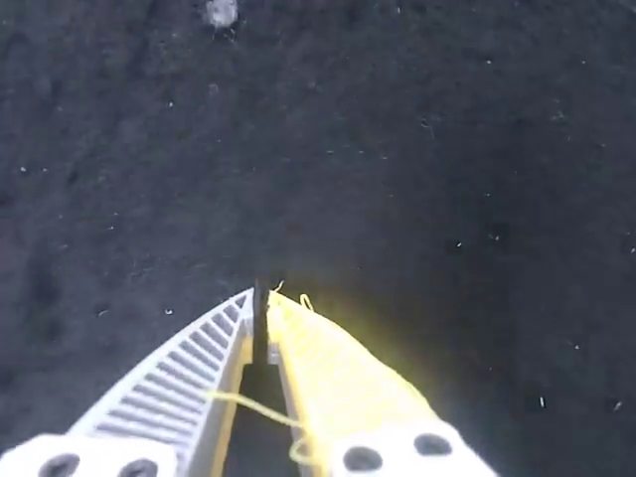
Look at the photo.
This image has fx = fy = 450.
how far away is the spot at (159,208) from the camera in this shot
Roughly is fine. Answer in a sentence.
The spot at (159,208) is at a depth of 131 millimeters.
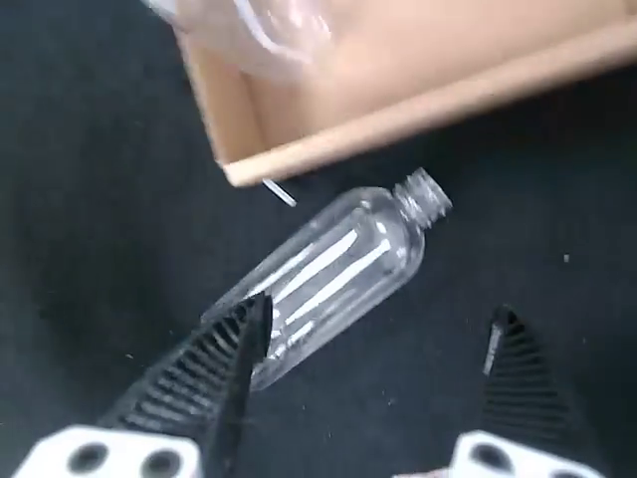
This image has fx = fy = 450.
how far away is the spot at (431,22) from the camera in this shot
Roughly is fine. Answer in a sentence.
The spot at (431,22) is at a depth of 180 millimeters.
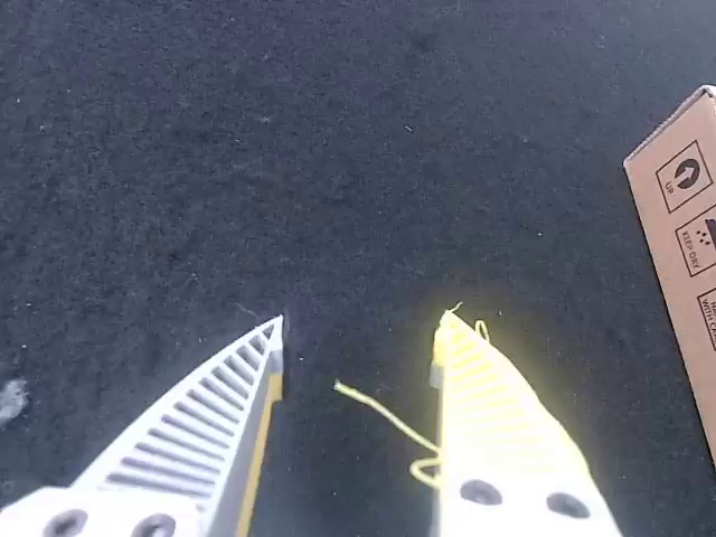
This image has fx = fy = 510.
how far away is the spot at (60,473) from the camera in this shot
Roughly is fine. Answer in a sentence.
The spot at (60,473) is at a depth of 147 millimeters.
